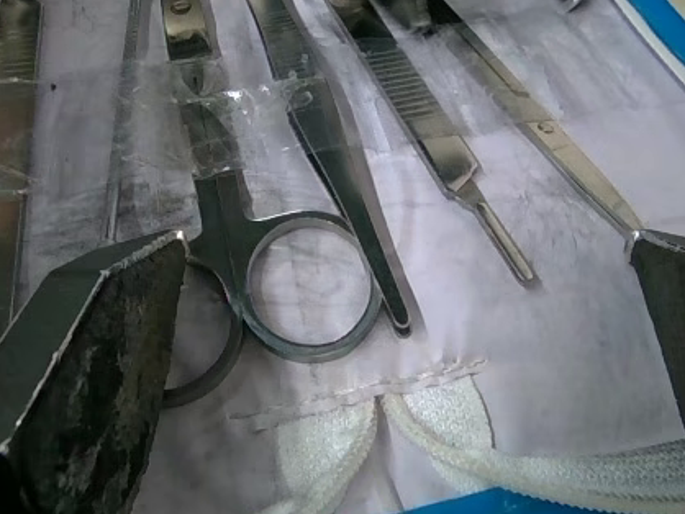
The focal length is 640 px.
How far back from the lens is pixel 367,61?
Answer:
13 cm
What's the depth to pixel 635,491?
Answer:
8 cm
Pixel 123,121 is how far from the camera?
Answer:
12 cm
How far is pixel 285,133 from pixel 635,491?
Answer:
8 cm
From this vantage point, how far off is pixel 230,200?
Answer:
11 cm
What's the depth of pixel 682,496 in this frame?
Answer:
8 cm
So is pixel 623,229 further from the camera than 30 cm, would you say? Write 1 for yes and 0 for no.
Answer:
0
What's the distance from my viewpoint to pixel 285,133?
Answer:
12 cm
